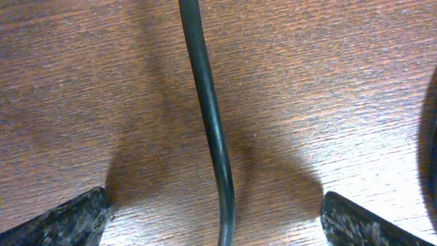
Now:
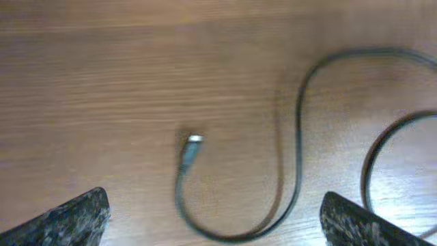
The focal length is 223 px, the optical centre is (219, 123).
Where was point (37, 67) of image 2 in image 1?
out of view
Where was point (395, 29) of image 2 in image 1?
out of view
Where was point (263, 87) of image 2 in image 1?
out of view
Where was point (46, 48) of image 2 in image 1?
out of view
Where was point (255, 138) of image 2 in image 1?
[105, 74]
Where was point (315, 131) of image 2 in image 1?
[272, 34]
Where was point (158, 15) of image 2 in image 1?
out of view
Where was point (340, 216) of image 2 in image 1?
on the gripper
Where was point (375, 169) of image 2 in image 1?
out of view
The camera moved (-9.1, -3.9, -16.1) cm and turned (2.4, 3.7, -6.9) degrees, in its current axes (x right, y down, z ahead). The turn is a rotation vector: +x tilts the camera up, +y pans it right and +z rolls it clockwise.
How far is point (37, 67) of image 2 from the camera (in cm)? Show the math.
In image 1: out of view, so can't triangulate
Depth by eye ≈ 23.3 cm
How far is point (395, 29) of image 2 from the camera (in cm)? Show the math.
In image 1: out of view, so can't triangulate
Depth by eye ≈ 24.8 cm
